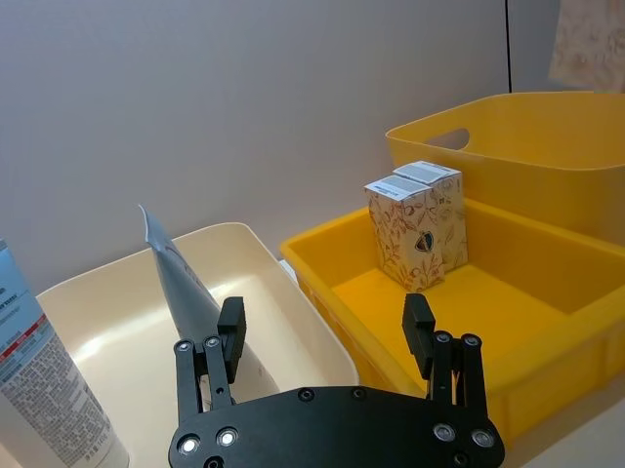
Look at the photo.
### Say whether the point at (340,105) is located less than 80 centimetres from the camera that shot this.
Yes

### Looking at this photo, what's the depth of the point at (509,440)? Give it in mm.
216

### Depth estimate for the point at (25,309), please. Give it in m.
0.234

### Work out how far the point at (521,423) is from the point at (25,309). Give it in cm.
30.2

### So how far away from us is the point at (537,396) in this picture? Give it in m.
0.207

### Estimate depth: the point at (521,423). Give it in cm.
21.6

